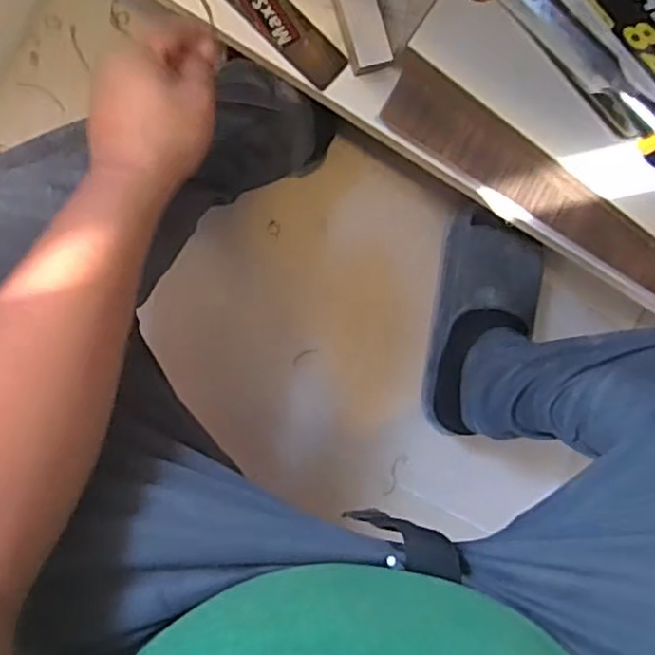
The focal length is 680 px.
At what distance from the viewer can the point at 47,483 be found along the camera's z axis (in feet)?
1.091

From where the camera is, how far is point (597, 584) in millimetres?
394

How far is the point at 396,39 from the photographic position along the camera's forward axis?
2.050 ft

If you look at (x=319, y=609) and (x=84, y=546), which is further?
(x=84, y=546)

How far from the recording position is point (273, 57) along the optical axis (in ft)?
2.012

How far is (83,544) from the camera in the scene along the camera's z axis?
0.384 m

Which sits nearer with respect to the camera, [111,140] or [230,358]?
[111,140]

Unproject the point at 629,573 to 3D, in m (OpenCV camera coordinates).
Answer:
(0.171, 0.139, 0.387)

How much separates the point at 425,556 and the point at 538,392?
256 millimetres

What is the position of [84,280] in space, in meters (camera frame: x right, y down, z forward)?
(-0.128, -0.025, 0.361)

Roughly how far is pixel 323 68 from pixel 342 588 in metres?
0.453

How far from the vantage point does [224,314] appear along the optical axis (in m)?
0.731

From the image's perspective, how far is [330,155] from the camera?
75.7cm

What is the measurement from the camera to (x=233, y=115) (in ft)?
1.998

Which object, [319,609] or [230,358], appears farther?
[230,358]

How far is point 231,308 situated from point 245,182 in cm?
15.8

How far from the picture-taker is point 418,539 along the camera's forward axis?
414mm

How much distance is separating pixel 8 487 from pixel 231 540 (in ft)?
0.451

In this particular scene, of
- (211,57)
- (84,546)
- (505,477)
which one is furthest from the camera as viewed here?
(505,477)

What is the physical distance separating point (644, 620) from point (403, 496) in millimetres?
411

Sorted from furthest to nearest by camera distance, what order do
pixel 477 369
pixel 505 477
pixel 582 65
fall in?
1. pixel 505 477
2. pixel 477 369
3. pixel 582 65

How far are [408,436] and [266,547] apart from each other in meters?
0.407

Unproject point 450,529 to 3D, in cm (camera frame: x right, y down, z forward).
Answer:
(13.8, 22.6, 76.5)
